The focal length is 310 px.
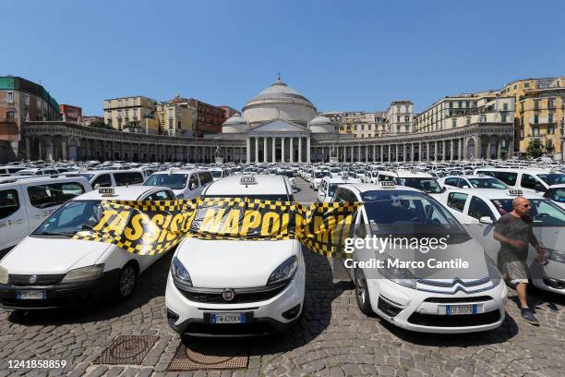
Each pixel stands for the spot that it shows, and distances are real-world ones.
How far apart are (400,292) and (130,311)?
413 cm

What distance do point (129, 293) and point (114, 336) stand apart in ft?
4.03

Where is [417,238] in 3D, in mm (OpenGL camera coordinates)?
(2096, -780, -4863)

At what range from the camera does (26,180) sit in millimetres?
7727

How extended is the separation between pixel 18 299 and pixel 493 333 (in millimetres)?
6657

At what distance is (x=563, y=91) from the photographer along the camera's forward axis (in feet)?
248

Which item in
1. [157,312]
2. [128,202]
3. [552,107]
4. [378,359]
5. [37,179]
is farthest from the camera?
[552,107]

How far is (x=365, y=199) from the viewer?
6023 millimetres

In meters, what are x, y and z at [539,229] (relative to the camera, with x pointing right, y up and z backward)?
(4.52, -0.72, -5.52)

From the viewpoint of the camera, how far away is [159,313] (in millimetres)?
4953

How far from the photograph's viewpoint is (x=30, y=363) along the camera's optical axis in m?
3.80

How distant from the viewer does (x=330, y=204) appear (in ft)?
18.9

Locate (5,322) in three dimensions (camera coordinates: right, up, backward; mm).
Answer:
(-4213, -2026, -4766)

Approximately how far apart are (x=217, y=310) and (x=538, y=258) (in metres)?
4.98

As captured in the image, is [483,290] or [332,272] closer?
[483,290]

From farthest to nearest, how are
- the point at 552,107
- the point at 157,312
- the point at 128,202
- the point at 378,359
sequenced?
the point at 552,107, the point at 128,202, the point at 157,312, the point at 378,359

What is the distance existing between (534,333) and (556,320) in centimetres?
65

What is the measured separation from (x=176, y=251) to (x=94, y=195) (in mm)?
3096

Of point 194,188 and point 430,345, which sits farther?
point 194,188

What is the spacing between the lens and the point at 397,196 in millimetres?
6078

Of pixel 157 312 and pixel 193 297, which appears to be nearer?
pixel 193 297

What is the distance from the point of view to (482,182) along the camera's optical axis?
43.7ft

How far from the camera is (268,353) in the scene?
154 inches
